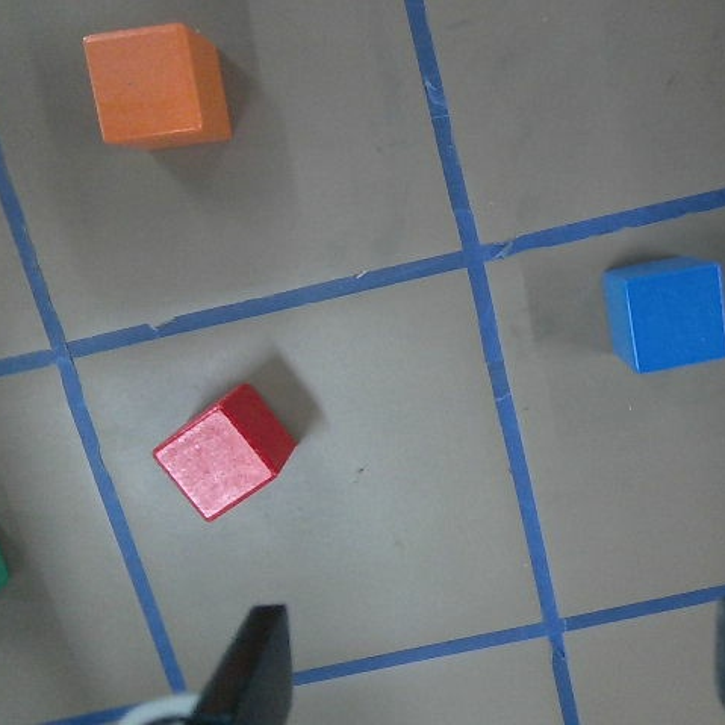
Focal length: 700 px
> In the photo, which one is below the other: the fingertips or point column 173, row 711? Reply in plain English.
In the photo, point column 173, row 711 is below the fingertips.
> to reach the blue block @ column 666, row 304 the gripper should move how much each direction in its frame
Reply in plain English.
3.8 inches right, 2.5 inches up and 7.9 inches forward to reach the blue block @ column 666, row 304.
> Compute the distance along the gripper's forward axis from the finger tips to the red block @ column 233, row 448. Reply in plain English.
The red block @ column 233, row 448: 8.3 inches.
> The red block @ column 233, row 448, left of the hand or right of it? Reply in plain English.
Easy: left.
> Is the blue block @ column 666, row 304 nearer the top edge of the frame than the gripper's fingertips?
Yes.
